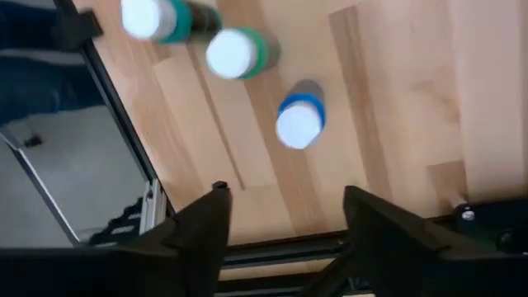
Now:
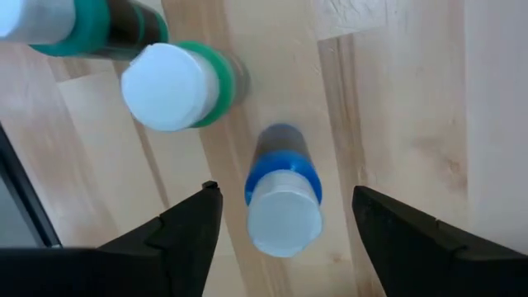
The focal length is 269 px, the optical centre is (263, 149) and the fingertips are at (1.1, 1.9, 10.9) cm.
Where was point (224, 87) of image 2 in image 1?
[261, 54]
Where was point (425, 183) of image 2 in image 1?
[424, 118]
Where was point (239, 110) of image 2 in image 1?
[275, 72]
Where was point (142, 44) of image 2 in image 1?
[211, 31]
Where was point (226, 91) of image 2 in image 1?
[261, 56]
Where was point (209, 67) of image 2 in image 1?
[251, 42]
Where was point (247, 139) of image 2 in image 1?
[281, 92]
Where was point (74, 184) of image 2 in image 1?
[165, 135]
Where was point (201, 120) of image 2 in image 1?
[246, 73]
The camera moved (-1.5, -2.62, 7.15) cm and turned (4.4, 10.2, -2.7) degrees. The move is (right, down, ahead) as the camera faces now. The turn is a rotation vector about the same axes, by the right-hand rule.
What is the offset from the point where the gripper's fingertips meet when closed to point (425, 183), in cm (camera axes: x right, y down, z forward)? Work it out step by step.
In image 1: (424, 118)
Lens distortion: small
With the camera's turn undone = (424, 118) rotated by (-4.4, -10.2, 2.7) degrees = (365, 146)
Disparity in x = 365 - 425 = -60 px
Pixels from centre = 365 - 263 = 102 px
Depth = (focal length * move right - pixels from centre * move ahead) / disparity = (269 * (-1.5) - 102 * 7.15) / (-60) = (-403.5 - 729.3) / (-60) = -1132.8 / (-60) = 18.9 cm
Right of the camera = (x - centre x) * depth / focal length = (425 - 263) * 18.9 / 269 = 11.4 cm
Down from the camera = (y - centre y) * depth / focal length = (183 - 149) * 18.9 / 269 = 2.4 cm
Offset = (right, down, depth) - fingertips = (11.4, 2.4, 18.9) - (1.1, 1.9, 10.9) = (10.3, 0.5, 8.0) cm
Between the fingers? no
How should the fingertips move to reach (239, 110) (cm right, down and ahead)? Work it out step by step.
In image 1: (275, 72)
Lens distortion: small
With the camera's turn undone = (275, 72) rotated by (-4.4, -10.2, 2.7) degrees = (230, 93)
Disparity in y = 93 - 110 = -17 px
Pixels from centre = 93 - 149 = -56 px
Depth = (focal length * move down - pixels from centre * move ahead) / disparity = (269 * (-2.62) - (-56) * 7.15) / (-17) = (-704.78 - (-400.4)) / (-17) = -304.38 / (-17) = 17.9 cm
Right of the camera = (x - centre x) * depth / focal length = (239 - 263) * 17.9 / 269 = -1.6 cm
Down from the camera = (y - centre y) * depth / focal length = (110 - 149) * 17.9 / 269 = -2.6 cm
Offset = (right, down, depth) - fingertips = (-1.6, -2.6, 17.9) - (1.1, 1.9, 10.9) = (-2.7, -4.5, 7.0) cm
Between the fingers? no
